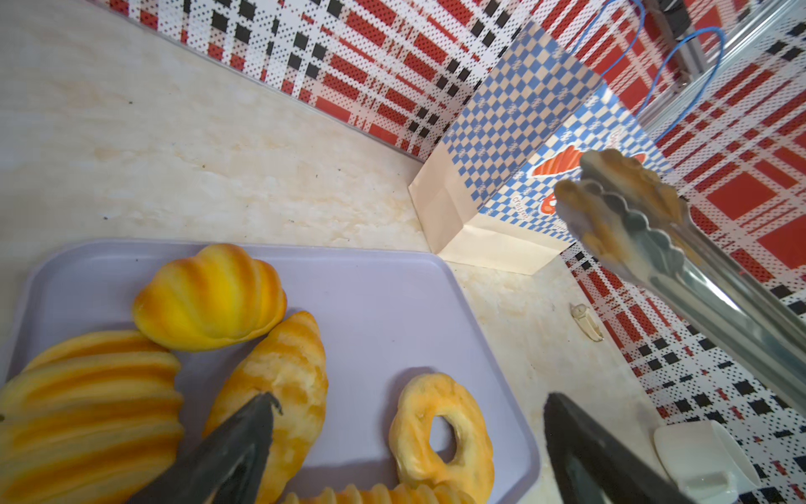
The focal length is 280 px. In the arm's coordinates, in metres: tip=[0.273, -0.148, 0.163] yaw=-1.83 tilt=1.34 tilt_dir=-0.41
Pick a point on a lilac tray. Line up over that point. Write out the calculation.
Lilac tray: at (387, 305)
Spot straight below the gripper: (288, 489)
Offset right in the image ≈ 0.068 m
Offset up in the image ≈ 0.164 m
Image right, in the arm's axes = (cos(yaw), sin(yaw)) = (cos(-1.83), sin(-1.83)) = (-0.256, -0.967)
Image up, in the arm's axes = (-sin(yaw), cos(yaw)) = (0.967, -0.256)
Move = offset right · image right + offset up · image up = 0.068 · (-0.256, -0.967) + 0.164 · (0.967, -0.256) = (0.141, -0.108) m
Target = tip + move = (0.273, -0.148) + (0.141, -0.108) = (0.414, -0.256) m
Distance to move = √(0.141² + (-0.108)²) = 0.178 m
Already lined up (within 0.02 m)? 0.178 ≥ 0.02, so no
